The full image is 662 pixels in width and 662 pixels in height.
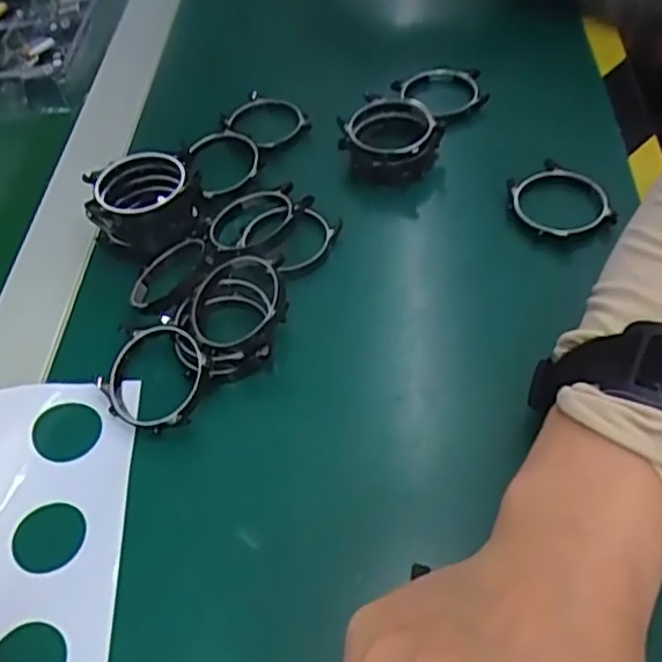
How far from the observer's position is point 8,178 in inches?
20.06

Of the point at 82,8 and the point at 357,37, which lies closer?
the point at 82,8

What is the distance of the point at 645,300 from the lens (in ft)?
0.823

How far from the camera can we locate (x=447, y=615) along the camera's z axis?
0.195 metres

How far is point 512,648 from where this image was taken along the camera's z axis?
7.04 inches

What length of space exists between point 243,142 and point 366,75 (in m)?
0.291

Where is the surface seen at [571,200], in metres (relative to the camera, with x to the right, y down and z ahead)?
(0.119, -0.065, 0.351)

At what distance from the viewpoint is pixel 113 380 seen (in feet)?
1.009

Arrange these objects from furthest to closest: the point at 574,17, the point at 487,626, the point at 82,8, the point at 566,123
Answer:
1. the point at 566,123
2. the point at 574,17
3. the point at 82,8
4. the point at 487,626

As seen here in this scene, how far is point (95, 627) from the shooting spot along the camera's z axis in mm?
252

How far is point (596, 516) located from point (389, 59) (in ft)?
1.623

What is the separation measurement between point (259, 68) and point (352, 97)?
102mm

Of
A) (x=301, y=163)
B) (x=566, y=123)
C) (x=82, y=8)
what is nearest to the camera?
(x=301, y=163)

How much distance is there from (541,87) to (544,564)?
633mm

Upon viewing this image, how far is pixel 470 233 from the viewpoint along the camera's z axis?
385 millimetres

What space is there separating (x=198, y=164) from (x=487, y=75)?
0.355m

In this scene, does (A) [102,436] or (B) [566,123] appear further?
(B) [566,123]

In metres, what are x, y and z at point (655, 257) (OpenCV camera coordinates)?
(0.120, -0.027, 0.260)

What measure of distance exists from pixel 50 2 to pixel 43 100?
127 mm

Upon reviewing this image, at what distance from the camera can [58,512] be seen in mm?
281

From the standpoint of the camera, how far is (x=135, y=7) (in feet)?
1.702

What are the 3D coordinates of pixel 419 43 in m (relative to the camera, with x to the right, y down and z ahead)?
(0.073, -0.238, 0.584)
